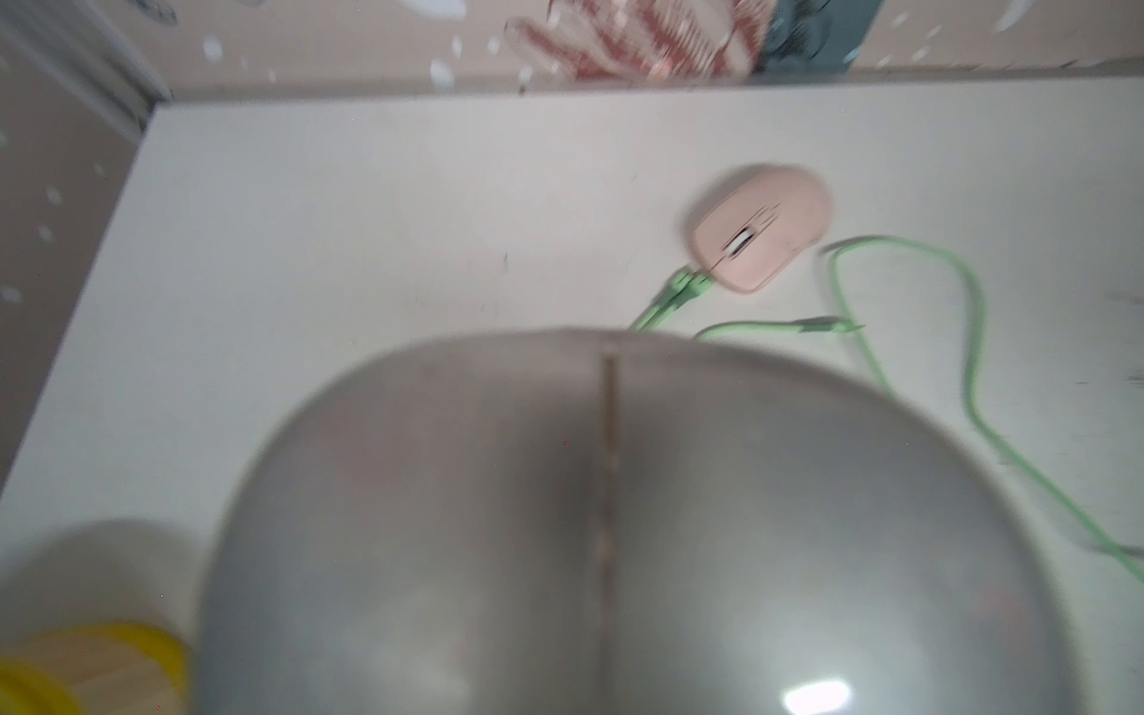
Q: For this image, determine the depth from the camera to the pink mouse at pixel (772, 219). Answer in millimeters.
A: It's roughly 248 mm from the lens.
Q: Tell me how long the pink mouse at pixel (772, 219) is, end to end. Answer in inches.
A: Best guess, 3.7 in.
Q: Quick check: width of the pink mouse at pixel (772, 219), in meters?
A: Around 0.054 m across.
